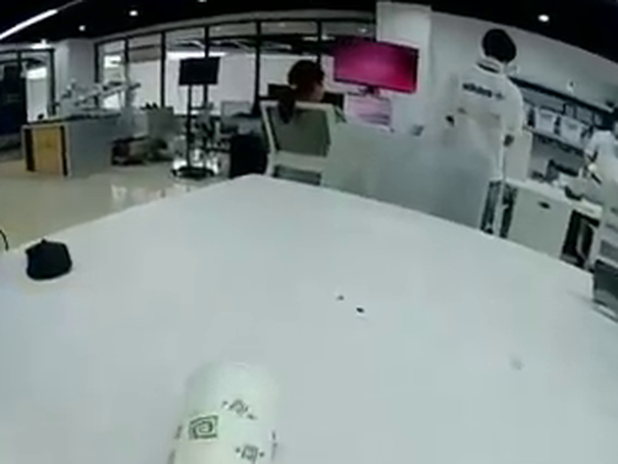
Prompt: Please tell me the depth of the point at (197, 336) as seen from the camera. (in meters) Digits only.
Response: 0.38

Prompt: Please tell me the depth of the point at (219, 51) as seen from the camera. (in meters) Digits only.
Response: 5.29

Prompt: Please tell me the depth of the point at (182, 154) as seen from the camera. (in meters) Digits only.
Response: 5.02

Prompt: Please tell me the depth of the point at (381, 324) as seen from the camera. (in meters) Digits only.
Response: 0.46

Prompt: Please tell me the depth of the point at (156, 96) as seen from the camera. (in meters) Digits only.
Response: 5.27

Prompt: Please tell me the depth of the point at (195, 8) as seen from the camera. (in meters) Digits only.
Response: 5.11

